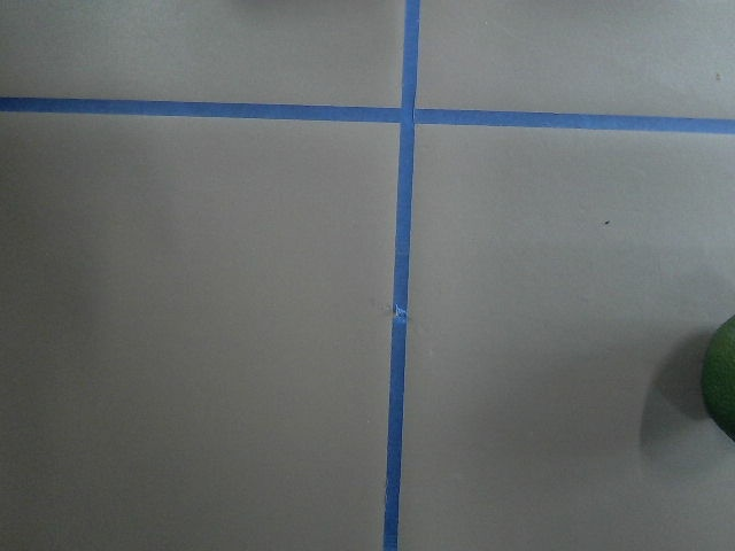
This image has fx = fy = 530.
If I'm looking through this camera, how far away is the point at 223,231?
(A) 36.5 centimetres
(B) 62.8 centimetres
A

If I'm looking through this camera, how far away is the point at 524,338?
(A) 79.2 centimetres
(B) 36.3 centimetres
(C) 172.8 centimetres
B

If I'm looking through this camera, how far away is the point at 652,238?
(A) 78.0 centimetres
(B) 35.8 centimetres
B

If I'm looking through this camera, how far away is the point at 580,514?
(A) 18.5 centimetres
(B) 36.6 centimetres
B

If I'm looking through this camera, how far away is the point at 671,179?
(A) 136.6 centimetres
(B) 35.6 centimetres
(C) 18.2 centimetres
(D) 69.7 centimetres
B

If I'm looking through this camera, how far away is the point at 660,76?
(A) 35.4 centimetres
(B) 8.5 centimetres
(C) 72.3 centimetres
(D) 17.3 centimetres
A

